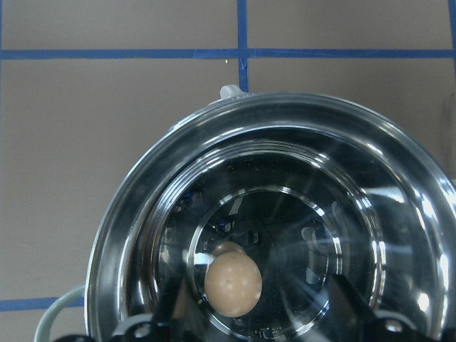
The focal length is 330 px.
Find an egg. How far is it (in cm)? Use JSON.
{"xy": [233, 284], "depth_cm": 23.3}
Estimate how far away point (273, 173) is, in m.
0.28
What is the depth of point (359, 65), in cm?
35.4
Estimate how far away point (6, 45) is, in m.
0.32
